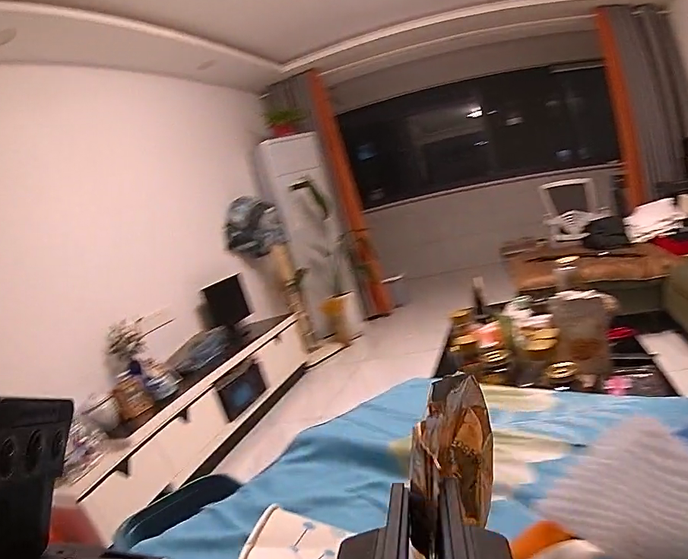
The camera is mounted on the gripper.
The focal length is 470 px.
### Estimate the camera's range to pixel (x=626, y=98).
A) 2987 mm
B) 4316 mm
A

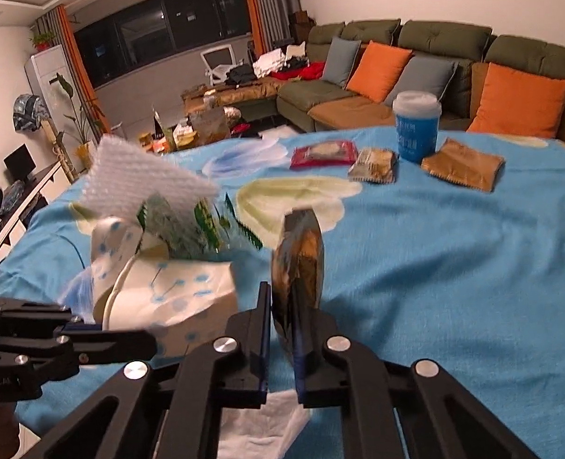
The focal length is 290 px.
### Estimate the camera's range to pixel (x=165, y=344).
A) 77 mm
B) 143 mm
B

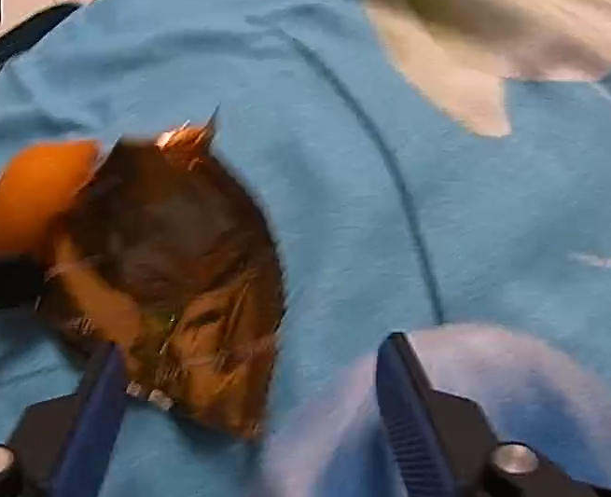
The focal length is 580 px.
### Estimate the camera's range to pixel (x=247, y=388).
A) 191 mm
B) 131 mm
B

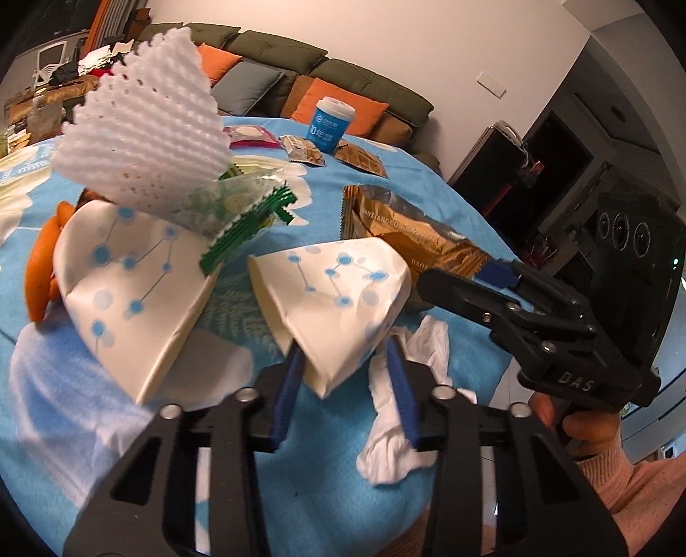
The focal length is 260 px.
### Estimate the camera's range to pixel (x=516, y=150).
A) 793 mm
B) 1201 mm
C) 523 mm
B

